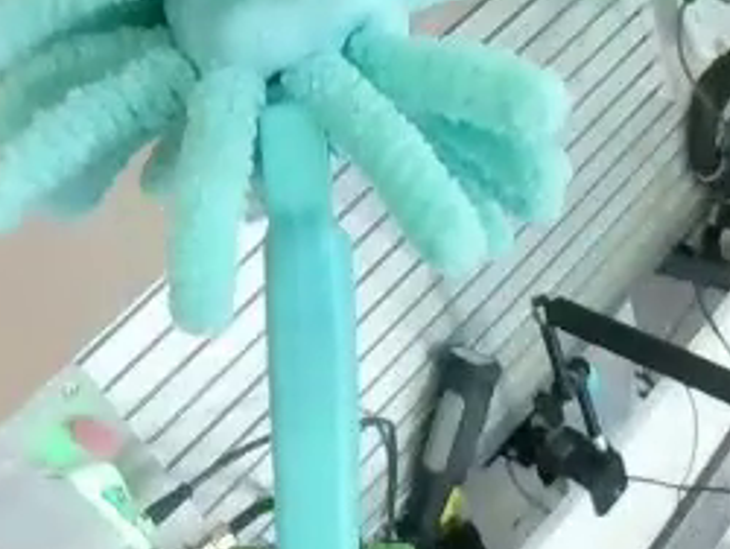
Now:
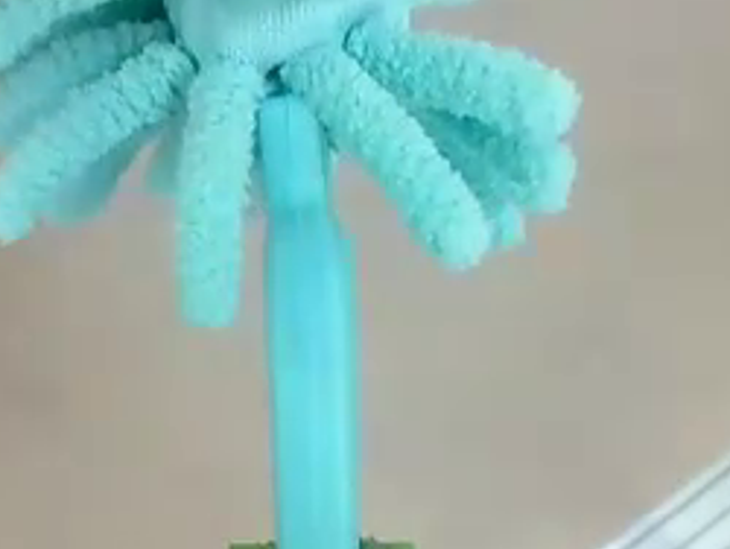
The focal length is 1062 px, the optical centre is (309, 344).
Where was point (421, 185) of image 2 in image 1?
moved
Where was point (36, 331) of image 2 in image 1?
out of view
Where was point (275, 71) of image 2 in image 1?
moved
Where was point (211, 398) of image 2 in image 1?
out of view
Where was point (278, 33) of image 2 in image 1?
moved
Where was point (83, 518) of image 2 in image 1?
out of view
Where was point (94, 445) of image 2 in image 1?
out of view
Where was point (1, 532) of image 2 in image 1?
out of view
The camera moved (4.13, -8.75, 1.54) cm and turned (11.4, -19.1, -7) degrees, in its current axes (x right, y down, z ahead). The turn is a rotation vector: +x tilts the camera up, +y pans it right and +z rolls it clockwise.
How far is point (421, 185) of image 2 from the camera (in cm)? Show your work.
Same point in image 1: it moved, so can't triangulate
Depth by eye ≈ 12.4 cm
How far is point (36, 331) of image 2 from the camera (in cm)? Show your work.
Same point in image 1: out of view, so can't triangulate
Depth by eye ≈ 37.1 cm
